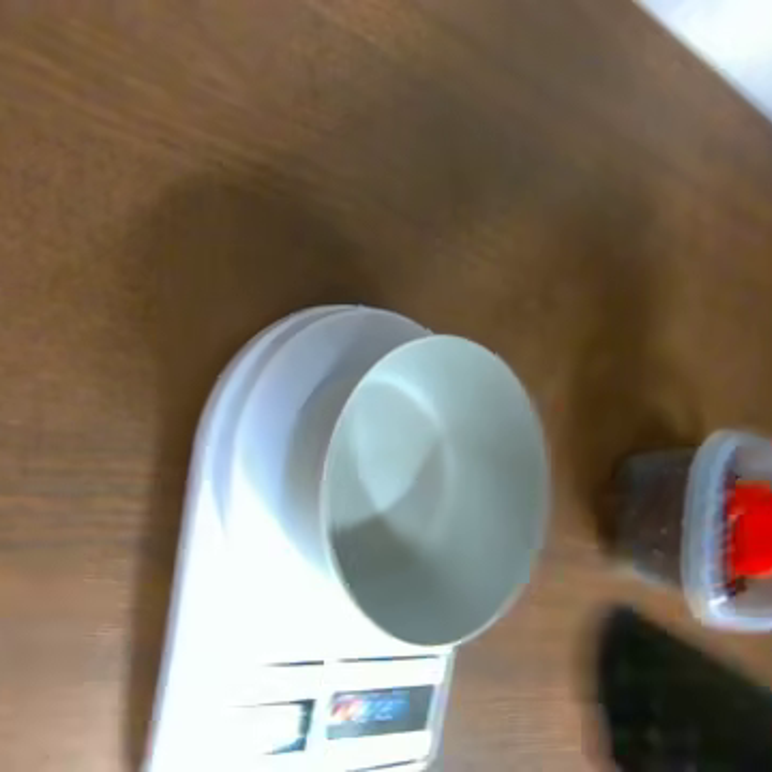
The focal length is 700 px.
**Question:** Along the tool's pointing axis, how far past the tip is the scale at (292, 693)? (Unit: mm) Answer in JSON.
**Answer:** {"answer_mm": 145}

